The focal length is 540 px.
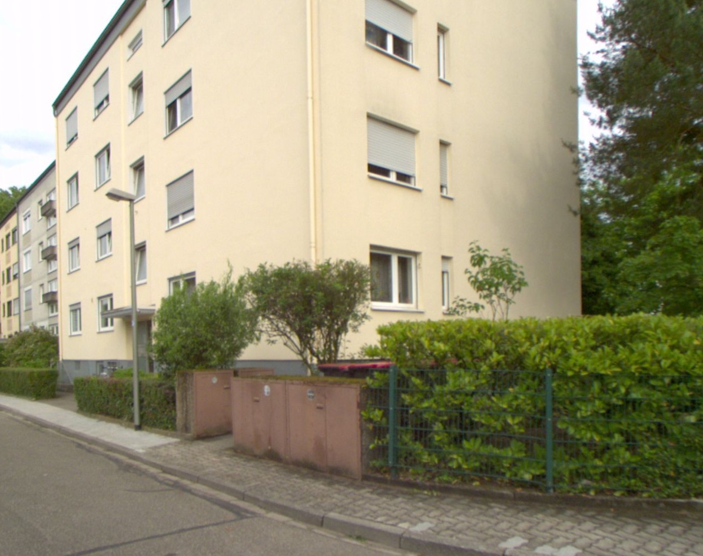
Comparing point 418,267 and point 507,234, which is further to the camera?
point 507,234

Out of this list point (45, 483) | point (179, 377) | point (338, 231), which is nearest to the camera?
point (45, 483)

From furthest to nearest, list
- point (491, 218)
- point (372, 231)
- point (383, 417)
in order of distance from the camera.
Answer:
point (491, 218)
point (372, 231)
point (383, 417)

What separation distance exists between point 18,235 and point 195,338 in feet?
122

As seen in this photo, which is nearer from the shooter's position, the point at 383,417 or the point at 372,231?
the point at 383,417

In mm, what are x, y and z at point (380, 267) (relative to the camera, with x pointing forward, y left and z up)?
(12604, -567, 200)

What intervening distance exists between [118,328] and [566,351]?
1664 cm

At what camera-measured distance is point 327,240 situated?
1065 cm

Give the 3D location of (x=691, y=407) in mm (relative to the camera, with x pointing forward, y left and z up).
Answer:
(4858, -2831, -1120)

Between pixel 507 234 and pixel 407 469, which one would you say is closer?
pixel 407 469

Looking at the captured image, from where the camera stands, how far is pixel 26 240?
3647 centimetres

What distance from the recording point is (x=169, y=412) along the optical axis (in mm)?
8804

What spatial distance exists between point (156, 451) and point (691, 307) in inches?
350

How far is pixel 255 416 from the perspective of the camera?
22.6ft

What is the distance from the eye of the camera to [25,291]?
1446 inches

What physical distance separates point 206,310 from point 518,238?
385 inches

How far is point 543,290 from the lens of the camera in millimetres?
16523

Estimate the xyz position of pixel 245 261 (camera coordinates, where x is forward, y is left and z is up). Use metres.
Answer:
(12.50, 2.55, 0.38)

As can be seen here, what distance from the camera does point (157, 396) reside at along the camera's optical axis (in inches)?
353

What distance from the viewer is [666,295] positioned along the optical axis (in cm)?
990

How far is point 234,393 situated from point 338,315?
185cm

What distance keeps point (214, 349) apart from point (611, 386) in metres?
6.49

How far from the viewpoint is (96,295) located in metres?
19.9
